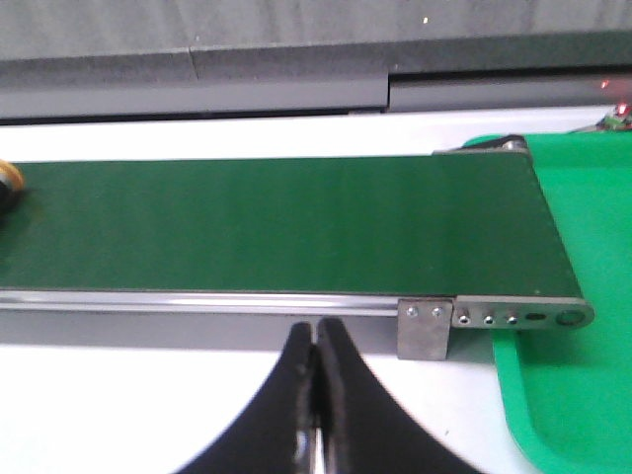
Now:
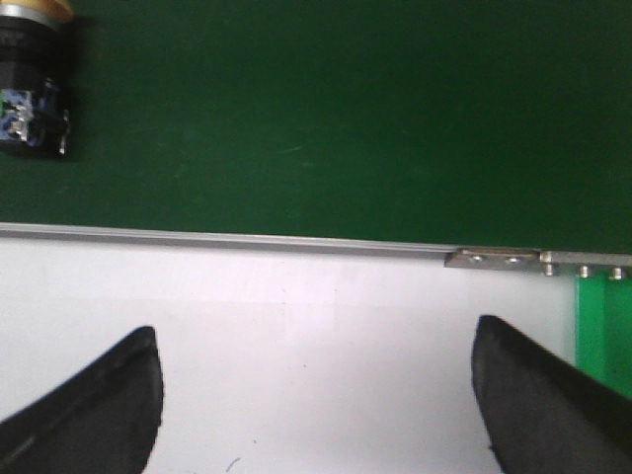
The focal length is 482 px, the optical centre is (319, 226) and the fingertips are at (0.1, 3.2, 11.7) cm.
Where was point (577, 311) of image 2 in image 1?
[499, 382]
